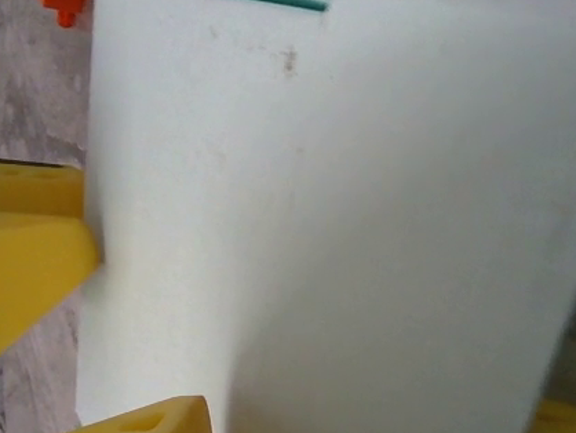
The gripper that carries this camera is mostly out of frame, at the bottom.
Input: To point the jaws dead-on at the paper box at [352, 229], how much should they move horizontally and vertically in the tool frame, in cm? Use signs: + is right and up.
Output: (0.1, 3.6)
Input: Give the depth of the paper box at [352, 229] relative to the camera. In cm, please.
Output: 7.9
